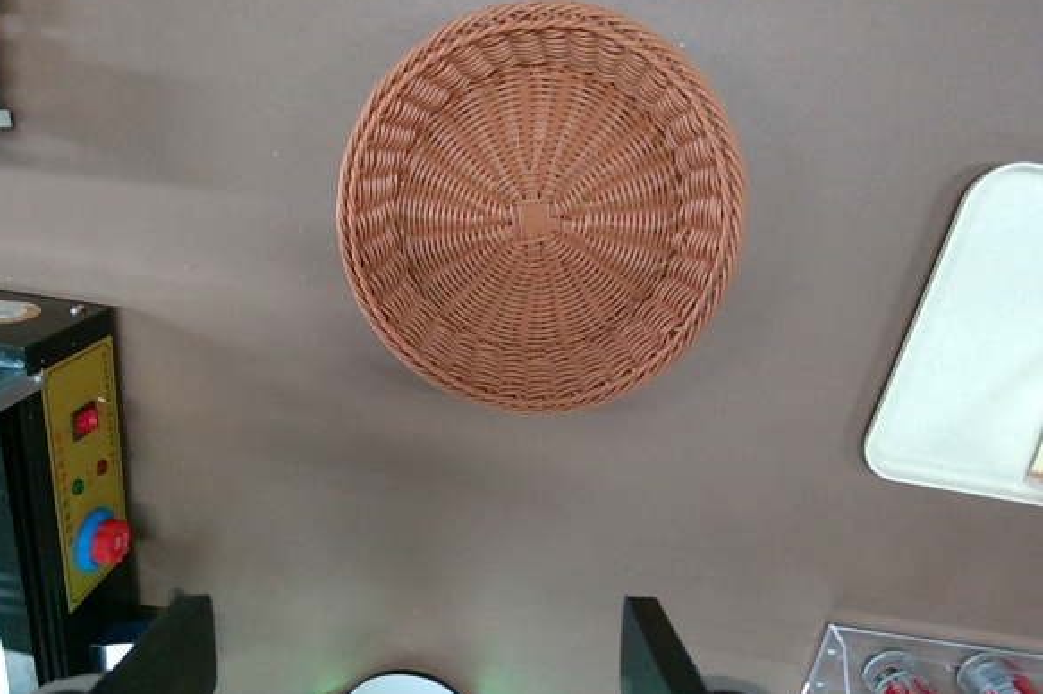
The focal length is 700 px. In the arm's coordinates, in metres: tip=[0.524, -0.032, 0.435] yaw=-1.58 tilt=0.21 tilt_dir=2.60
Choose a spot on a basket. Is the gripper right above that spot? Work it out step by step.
Basket: pixel (541, 222)
Where the gripper would land: (511, 273)
Gap right in the image ≈ 0.023 m
Gap up in the image ≈ 0.040 m
Image right, in the arm's axes = (cos(yaw), sin(yaw)) = (cos(-1.58), sin(-1.58)) = (-0.009, -1.000)
Image up, in the arm's axes = (-sin(yaw), cos(yaw)) = (1.000, -0.009)
Move = gap right × image right + gap up × image up = 0.023 × (-0.009, -1.000) + 0.040 × (1.000, -0.009) = (0.040, -0.023) m
New position = tip + move = (0.524, -0.032) + (0.040, -0.023) = (0.564, -0.055) m
Length of the move = √(0.040² + (-0.023)²) = 0.046 m
Lined up (within 0.02 m)? 0.046 ≥ 0.02, so no
